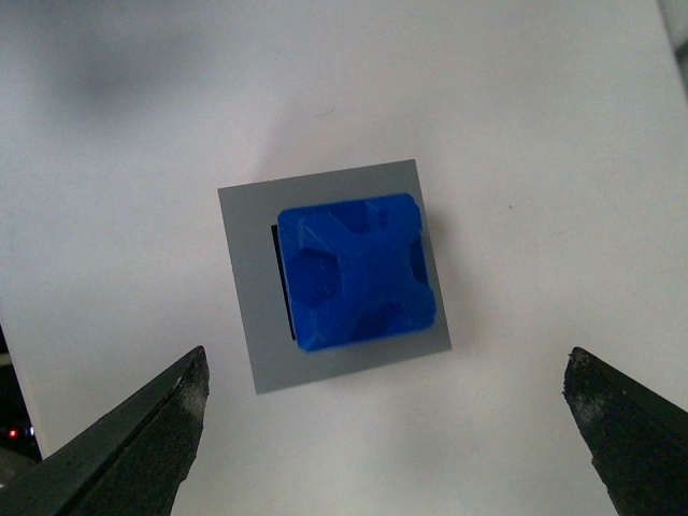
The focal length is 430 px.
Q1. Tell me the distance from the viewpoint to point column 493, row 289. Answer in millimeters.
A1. approx. 288 millimeters

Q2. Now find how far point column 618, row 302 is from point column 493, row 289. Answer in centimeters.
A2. approx. 9.8 centimeters

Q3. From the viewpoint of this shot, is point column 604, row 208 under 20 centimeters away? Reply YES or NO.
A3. NO

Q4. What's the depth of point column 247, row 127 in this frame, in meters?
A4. approx. 0.269 meters

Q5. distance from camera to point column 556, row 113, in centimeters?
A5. approx. 30.8 centimeters

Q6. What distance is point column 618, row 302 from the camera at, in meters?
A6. approx. 0.304 meters

